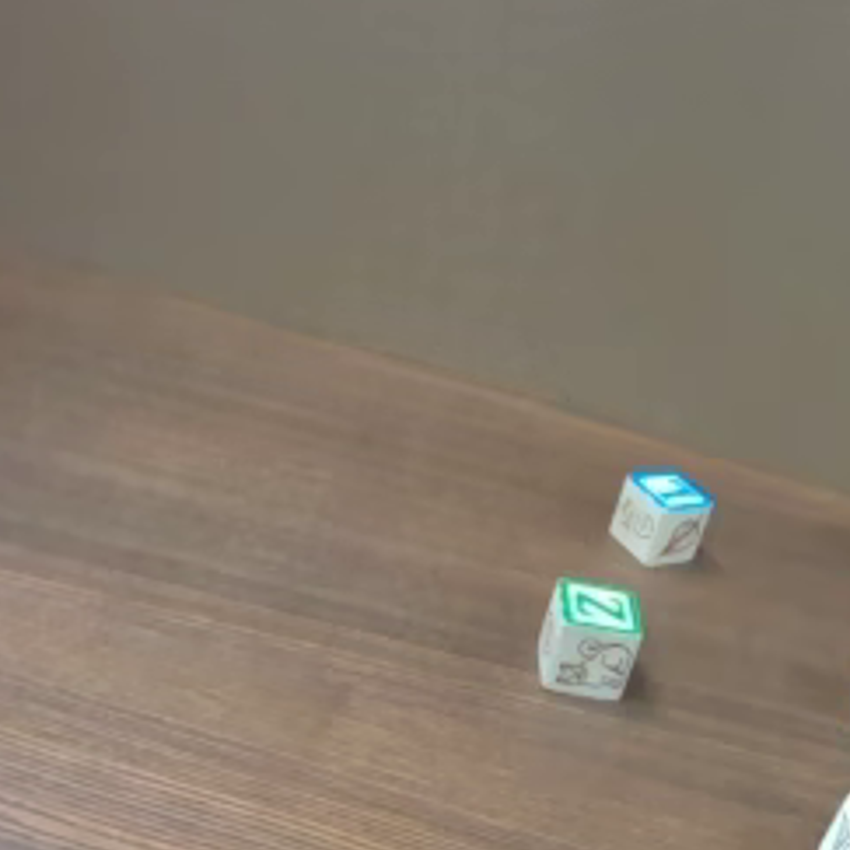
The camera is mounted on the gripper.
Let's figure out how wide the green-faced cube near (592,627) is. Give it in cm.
Just about 3.3 centimeters.

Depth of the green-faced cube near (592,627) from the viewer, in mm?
398 millimeters.

